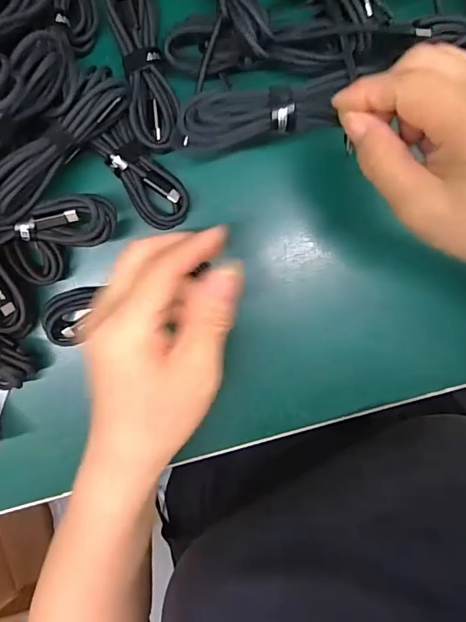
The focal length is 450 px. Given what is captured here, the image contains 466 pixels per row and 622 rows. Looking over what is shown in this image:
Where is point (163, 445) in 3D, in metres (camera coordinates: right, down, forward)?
(-0.034, 0.062, 0.214)

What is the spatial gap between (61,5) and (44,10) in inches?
0.56

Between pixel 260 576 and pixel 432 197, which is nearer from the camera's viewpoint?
pixel 432 197

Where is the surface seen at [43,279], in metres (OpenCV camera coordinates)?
(-0.126, -0.021, 0.288)

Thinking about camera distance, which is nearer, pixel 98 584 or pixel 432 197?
pixel 432 197

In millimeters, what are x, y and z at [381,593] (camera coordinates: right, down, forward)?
(65, 125, 214)

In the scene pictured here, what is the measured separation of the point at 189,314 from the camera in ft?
0.67

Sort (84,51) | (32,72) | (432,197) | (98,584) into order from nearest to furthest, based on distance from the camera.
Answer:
(432,197), (32,72), (98,584), (84,51)

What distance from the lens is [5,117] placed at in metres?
0.22

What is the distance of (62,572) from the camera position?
0.27m

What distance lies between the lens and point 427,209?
20.7 centimetres

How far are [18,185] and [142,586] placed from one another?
0.857 feet

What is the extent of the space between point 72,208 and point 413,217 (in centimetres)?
18.4

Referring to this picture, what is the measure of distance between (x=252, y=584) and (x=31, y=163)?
0.840ft

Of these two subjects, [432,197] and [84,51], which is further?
[84,51]

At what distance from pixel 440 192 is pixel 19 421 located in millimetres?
305

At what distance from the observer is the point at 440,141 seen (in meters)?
0.19

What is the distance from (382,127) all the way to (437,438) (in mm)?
168

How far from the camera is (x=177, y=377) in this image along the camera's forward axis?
0.20m

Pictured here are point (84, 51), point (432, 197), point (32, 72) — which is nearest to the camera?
point (432, 197)

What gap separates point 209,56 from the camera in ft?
0.88

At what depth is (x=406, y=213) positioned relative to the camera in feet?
0.70

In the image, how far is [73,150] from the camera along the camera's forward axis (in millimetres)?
258
